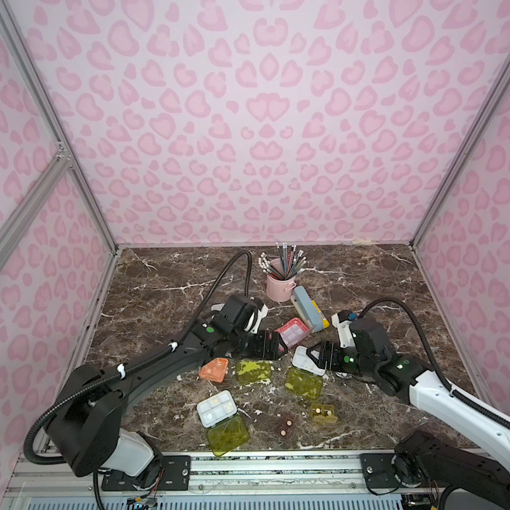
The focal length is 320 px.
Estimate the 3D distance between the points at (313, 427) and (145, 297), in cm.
66.0
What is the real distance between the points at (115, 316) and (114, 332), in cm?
6.2
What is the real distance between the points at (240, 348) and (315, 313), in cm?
35.8
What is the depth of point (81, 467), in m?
0.42
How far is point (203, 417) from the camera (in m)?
0.83
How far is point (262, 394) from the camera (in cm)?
87.5
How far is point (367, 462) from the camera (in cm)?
76.2
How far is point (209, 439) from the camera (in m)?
0.80
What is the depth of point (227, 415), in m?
0.83
